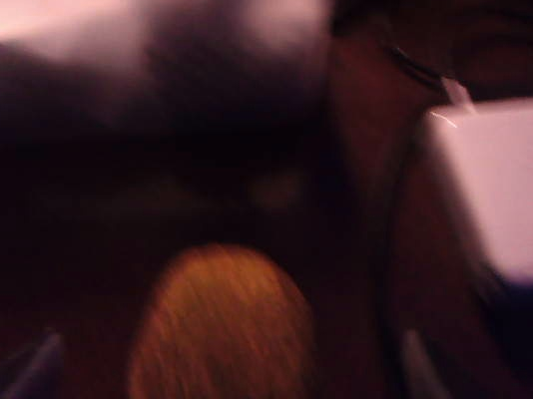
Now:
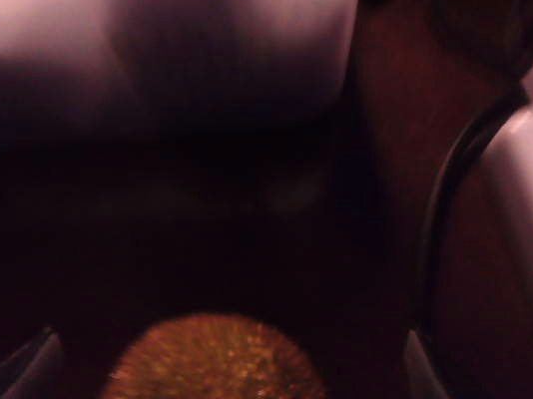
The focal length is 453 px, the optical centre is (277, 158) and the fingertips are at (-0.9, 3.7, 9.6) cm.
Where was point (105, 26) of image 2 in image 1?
[138, 40]
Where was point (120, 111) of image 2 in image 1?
[140, 111]
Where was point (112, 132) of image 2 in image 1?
[131, 130]
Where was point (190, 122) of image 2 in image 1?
[195, 123]
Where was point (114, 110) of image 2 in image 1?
[136, 110]
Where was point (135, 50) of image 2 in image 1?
[159, 60]
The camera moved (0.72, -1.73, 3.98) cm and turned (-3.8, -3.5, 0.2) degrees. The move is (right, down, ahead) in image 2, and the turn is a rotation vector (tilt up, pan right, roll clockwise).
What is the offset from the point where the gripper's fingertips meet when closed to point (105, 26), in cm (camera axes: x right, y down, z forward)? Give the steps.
Match in image 1: (138, 40)
Lens distortion: small
Corrected for the turn = (138, 40) rotated by (3.8, 3.5, -0.2) degrees = (165, 10)
Shift in x = 165 − 105 = 60 px
Pixels from centre = 165 − 277 = -112 px
Depth = (focal length × move right − pixels from centre × move ahead) ÷ shift = (453 × 0.72 − (-112) × 3.98) ÷ 60 = (326.16 − (-445.76)) ÷ 60 = 771.92 ÷ 60 = 12.9 cm
Right of the camera = (x − centre x) × depth ÷ focal length = (105 − 277) × 12.9 ÷ 453 = -4.9 cm
Down from the camera = (y − centre y) × depth ÷ focal length = (26 − 158) × 12.9 ÷ 453 = -3.8 cm
From the fingertips = (right, down, depth) − fingertips = (-4.9, -3.8, 12.9) − (-0.9, 3.7, 9.6) = (-4.0, -7.5, 3.3) cm
Between the fingers? no
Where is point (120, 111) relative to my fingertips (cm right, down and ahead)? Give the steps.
Match in image 1: (140, 111)
Lens distortion: small
Corrected for the turn = (140, 111) rotated by (3.8, 3.5, -0.2) degrees = (168, 82)
Shift in x = 168 − 120 = 48 px
Pixels from centre = 168 − 277 = -109 px
Depth = (focal length × move right − pixels from centre × move ahead) ÷ shift = (453 × 0.72 − (-109) × 3.98) ÷ 48 = (326.16 − (-433.82)) ÷ 48 = 759.98 ÷ 48 = 15.8 cm
Right of the camera = (x − centre x) × depth ÷ focal length = (120 − 277) × 15.8 ÷ 453 = -5.5 cm
Down from the camera = (y − centre y) × depth ÷ focal length = (111 − 158) × 15.8 ÷ 453 = -1.6 cm
From the fingertips = (right, down, depth) − fingertips = (-5.5, -1.6, 15.8) − (-0.9, 3.7, 9.6) = (-4.6, -5.3, 6.2) cm
Between the fingers? no
